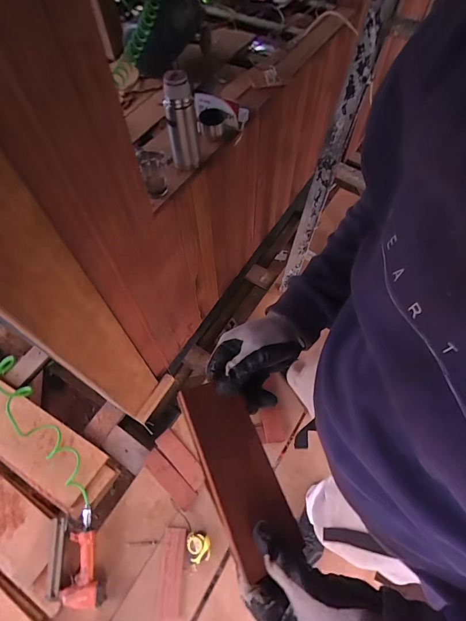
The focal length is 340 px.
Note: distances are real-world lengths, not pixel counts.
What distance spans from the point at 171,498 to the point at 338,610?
980mm

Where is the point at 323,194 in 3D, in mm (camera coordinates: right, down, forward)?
(271, -348, 1013)

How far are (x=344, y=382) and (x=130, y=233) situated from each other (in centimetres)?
57.4

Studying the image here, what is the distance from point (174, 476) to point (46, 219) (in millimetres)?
956

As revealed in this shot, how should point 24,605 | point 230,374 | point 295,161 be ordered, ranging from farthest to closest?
point 295,161, point 24,605, point 230,374

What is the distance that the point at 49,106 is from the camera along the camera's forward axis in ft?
1.568

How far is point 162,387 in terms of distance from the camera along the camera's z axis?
1.146 m

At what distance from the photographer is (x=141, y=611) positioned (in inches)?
38.50

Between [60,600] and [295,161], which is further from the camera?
[295,161]

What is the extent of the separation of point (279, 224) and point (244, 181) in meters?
0.527

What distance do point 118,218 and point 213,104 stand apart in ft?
1.424

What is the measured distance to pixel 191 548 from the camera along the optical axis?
101.4 centimetres

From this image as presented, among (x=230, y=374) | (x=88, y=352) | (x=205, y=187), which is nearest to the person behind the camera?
(x=230, y=374)

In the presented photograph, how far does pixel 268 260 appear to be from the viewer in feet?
5.706

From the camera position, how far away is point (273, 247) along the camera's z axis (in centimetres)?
169.7

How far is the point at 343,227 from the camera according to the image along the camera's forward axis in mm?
427

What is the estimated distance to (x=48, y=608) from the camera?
965 millimetres

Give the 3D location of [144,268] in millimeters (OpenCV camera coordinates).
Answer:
(-223, -106, 851)

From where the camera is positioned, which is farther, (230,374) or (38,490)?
(38,490)

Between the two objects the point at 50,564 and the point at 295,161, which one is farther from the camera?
the point at 295,161

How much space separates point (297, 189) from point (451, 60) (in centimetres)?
143.8

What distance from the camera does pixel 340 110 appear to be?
80.6 cm

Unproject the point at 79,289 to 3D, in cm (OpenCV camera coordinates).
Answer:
(-27.9, -3.8, 61.6)
